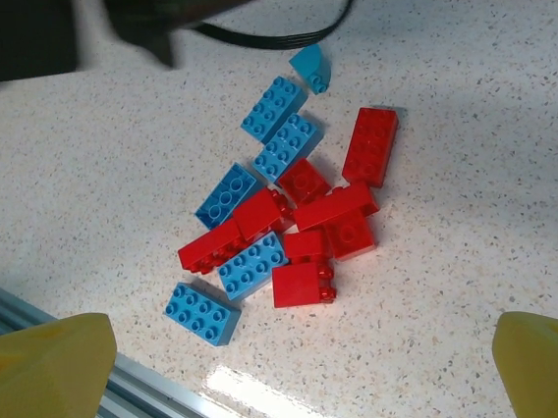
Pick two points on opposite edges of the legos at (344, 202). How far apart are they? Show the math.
Physical size ≈ 6.4 cm
Edges: (294, 215), (373, 196)
Apparent size = √((373 - 294)² + (215 - 196)²) = 81 px
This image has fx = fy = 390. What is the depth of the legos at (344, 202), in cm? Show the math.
Distance from the camera = focal length · physical size / apparent size = 390 · 6.4 / 81 = 30.8 cm
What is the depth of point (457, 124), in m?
0.316
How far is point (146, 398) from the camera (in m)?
0.356
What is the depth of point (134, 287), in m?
0.393
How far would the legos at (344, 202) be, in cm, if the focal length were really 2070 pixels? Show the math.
Distance from the camera = focal length · physical size / apparent size = 2070 · 6.4 / 81 = 163.6 cm
